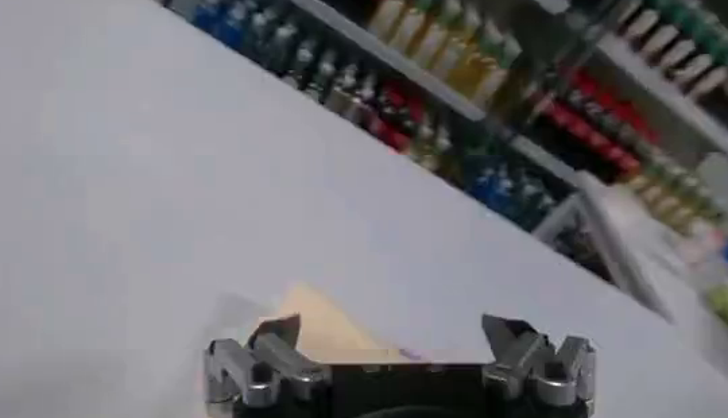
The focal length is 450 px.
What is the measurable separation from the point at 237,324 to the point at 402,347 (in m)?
0.140

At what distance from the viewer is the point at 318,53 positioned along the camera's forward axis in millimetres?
1391

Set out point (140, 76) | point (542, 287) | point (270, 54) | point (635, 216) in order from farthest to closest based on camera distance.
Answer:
point (270, 54), point (635, 216), point (542, 287), point (140, 76)

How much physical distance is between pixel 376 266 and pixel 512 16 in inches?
53.72

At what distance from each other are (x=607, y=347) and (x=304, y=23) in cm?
123.9

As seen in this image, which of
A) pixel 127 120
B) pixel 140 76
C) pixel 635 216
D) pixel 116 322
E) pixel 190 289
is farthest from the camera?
pixel 635 216

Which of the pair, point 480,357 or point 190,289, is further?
point 480,357

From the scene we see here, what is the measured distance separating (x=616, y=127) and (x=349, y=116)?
2.727 feet

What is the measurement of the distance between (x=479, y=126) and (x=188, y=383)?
1249 mm

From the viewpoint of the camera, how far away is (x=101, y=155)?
1.087 ft

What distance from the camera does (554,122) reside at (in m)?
1.368

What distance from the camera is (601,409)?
46.3 cm

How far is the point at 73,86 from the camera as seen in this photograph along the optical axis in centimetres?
36.5

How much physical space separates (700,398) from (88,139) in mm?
812

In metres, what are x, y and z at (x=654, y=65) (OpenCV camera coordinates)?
(0.855, -0.422, 1.296)

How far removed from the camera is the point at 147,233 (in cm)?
30.5

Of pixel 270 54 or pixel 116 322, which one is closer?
pixel 116 322

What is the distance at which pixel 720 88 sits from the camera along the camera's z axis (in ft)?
4.369

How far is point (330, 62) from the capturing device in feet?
4.509

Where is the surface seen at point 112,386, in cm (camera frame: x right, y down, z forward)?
(-13.0, 9.2, 22.8)

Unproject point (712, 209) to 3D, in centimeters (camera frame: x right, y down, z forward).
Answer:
(119.3, 0.3, 149.9)

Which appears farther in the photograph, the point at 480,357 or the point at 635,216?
the point at 635,216

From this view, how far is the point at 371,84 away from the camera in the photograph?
1.412 metres
